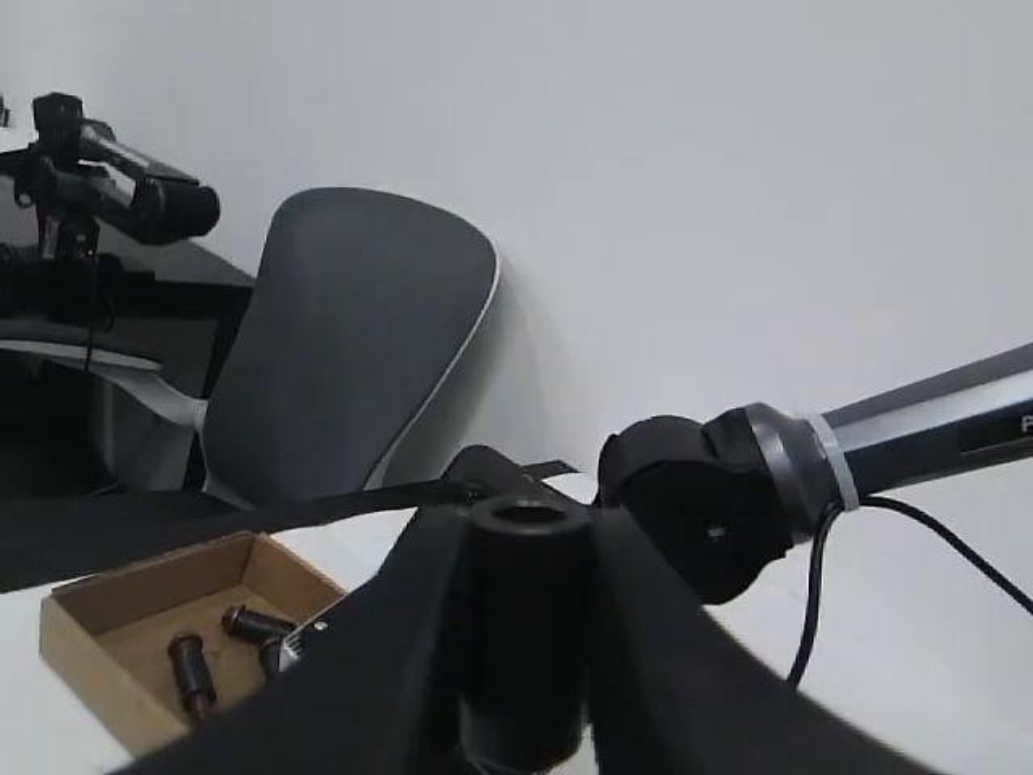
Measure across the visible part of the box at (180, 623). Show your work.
Physical size ≈ 15.2 cm
Edge pixels: (72, 690), (293, 555)
Size in the image = √((293 - 72)² + (690 - 555)²) = 259 px
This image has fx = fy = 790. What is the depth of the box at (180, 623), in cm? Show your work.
Depth = focal length · physical size / size in the image = 790 · 15.2 / 259 = 46.4 cm
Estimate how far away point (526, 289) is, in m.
1.02
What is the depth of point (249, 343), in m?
1.21
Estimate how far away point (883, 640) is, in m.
0.73
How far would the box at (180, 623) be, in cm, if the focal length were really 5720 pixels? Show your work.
Depth = focal length · physical size / size in the image = 5720 · 15.2 / 259 = 335.7 cm
